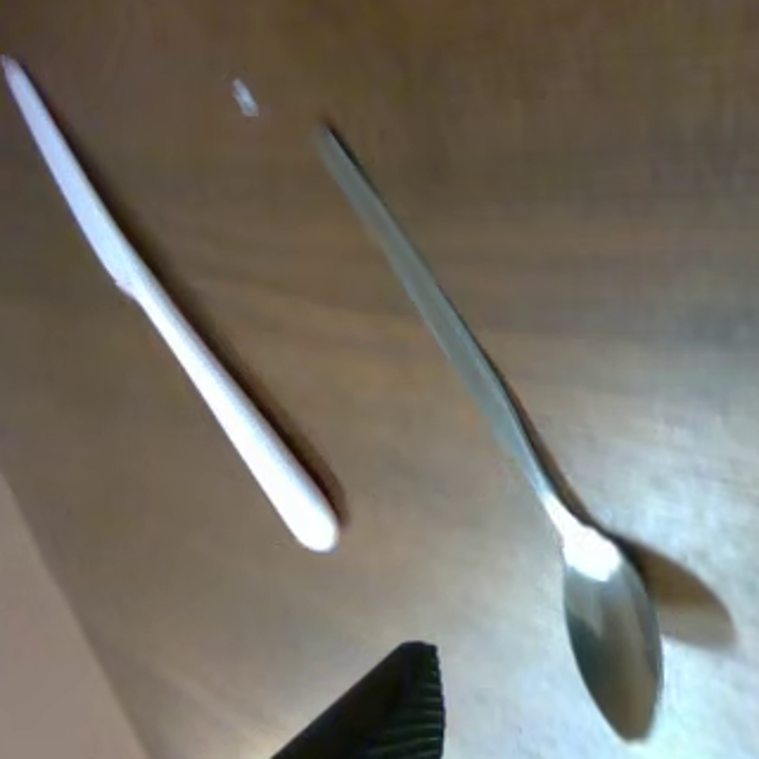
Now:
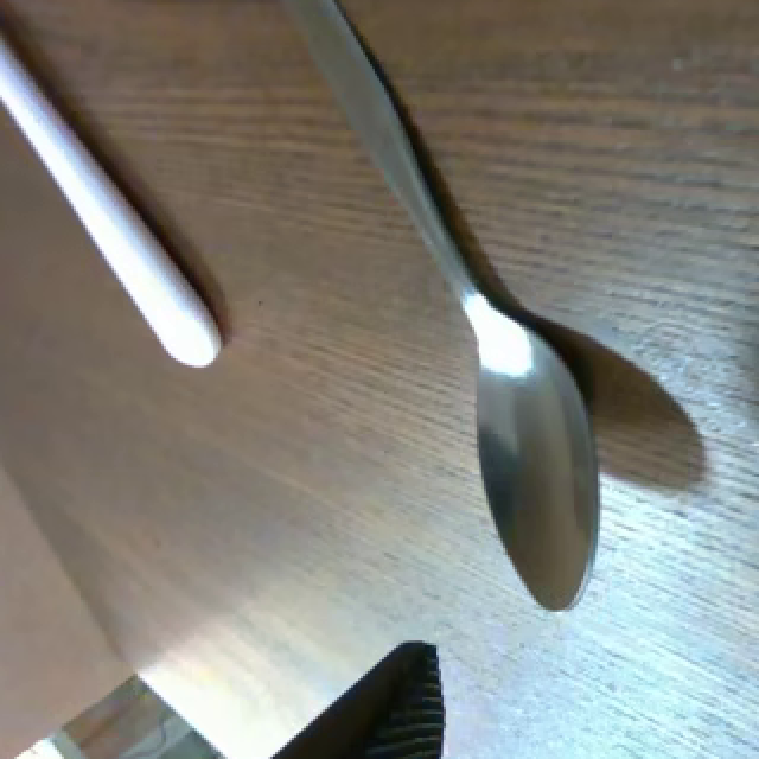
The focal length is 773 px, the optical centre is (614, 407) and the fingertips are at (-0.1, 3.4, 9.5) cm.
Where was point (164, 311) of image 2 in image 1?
[293, 503]
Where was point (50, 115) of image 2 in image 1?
[210, 357]
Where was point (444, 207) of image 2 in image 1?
[539, 451]
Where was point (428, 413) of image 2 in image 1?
[518, 588]
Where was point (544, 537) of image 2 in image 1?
[617, 684]
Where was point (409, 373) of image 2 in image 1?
[502, 558]
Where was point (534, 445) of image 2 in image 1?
[611, 620]
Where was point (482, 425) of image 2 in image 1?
[569, 604]
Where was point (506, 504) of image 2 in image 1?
[592, 664]
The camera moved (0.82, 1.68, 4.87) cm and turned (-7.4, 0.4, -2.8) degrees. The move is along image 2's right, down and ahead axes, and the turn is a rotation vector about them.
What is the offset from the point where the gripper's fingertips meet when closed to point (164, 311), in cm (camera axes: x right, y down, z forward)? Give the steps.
Same point in image 1: (293, 503)
Lens distortion: small
Without the rotation = (293, 503) rotated by (7.4, -0.4, 2.8) degrees = (287, 387)
Parallax in x = 287 - 164 = 123 px
Pixels from centre = 287 - 614 = -327 px
Depth = (focal length * move right - pixels from centre * move ahead) / parallax = (773 * 0.82 - (-327) * 4.87) / 123 = (633.86 - (-1592.49)) / 123 = 2226.35 / 123 = 18.1 cm
Right of the camera = (x - centre x) * depth / focal length = (164 - 614) * 18.1 / 773 = -10.5 cm
Down from the camera = (y - centre y) * depth / focal length = (311 - 407) * 18.1 / 773 = -2.2 cm
From the fingertips = (right, down, depth) - fingertips = (-10.5, -2.2, 18.1) - (-0.1, 3.4, 9.5) = (-10.4, -5.6, 8.6) cm
If I closed now, would that point be between the fingertips? no
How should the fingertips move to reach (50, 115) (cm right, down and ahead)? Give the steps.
Same point in image 1: (210, 357)
Lens distortion: small
Without the rotation = (210, 357) rotated by (7.4, -0.4, 2.8) degrees = (201, 235)
Parallax in x = 201 - 50 = 151 px
Pixels from centre = 201 - 614 = -413 px
Depth = (focal length * move right - pixels from centre * move ahead) / parallax = (773 * 0.82 - (-413) * 4.87) / 151 = (633.86 - (-2011.31)) / 151 = 2645.17 / 151 = 17.5 cm
Right of the camera ≈ -12.9 cm
Down from the camera ≈ -6.7 cm
From the fingertips = (right, down, depth) - fingertips = (-12.9, -6.7, 17.5) - (-0.1, 3.4, 9.5) = (-12.8, -10.1, 8.0) cm
If I closed now, would that point be between the fingertips? no
